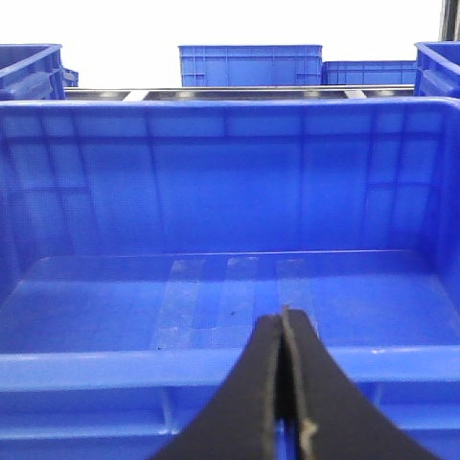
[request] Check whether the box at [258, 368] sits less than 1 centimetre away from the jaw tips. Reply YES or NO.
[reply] NO.
